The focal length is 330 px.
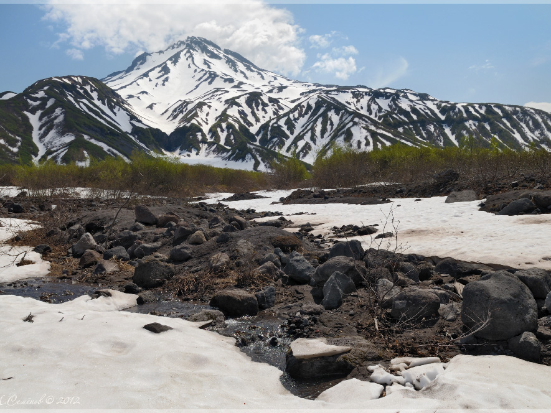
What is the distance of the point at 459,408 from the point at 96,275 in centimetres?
758

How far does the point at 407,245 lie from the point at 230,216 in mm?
9075

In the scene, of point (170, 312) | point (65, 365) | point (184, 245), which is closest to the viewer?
point (65, 365)

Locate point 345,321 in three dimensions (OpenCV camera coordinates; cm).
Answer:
(105, 171, 486)

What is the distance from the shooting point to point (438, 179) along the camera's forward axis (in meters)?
19.8

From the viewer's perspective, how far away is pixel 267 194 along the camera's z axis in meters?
33.8

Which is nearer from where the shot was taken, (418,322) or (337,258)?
(418,322)

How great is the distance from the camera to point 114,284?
7120 millimetres

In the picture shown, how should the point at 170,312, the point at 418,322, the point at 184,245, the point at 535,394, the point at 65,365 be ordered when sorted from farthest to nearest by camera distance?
the point at 184,245
the point at 170,312
the point at 418,322
the point at 65,365
the point at 535,394

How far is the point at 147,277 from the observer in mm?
7036

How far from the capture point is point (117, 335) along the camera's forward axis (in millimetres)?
3939

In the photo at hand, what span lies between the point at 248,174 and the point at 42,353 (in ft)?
157

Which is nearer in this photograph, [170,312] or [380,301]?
[380,301]

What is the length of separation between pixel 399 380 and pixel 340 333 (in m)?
1.43

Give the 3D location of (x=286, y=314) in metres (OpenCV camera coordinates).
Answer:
(0.18, 1.81, 5.46)

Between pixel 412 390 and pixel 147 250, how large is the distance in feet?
26.5

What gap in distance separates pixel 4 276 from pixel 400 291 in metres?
8.44

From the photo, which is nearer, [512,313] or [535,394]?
[535,394]

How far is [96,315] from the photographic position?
4.83 meters

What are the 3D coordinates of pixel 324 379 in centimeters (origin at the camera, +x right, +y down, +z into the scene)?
(52, 185, 348)

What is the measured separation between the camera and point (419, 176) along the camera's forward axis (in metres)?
25.1

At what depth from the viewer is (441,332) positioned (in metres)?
4.14

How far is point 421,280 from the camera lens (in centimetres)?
635
